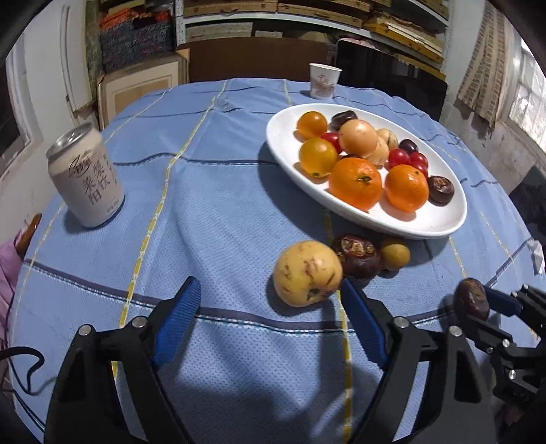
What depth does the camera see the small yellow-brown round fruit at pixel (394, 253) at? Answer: around 13.4 centimeters
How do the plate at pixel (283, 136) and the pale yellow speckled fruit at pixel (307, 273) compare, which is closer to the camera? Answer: the pale yellow speckled fruit
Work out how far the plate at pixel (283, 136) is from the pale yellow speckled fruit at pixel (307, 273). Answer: around 16.9 centimeters
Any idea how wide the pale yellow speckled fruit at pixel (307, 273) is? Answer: around 4.1 centimeters
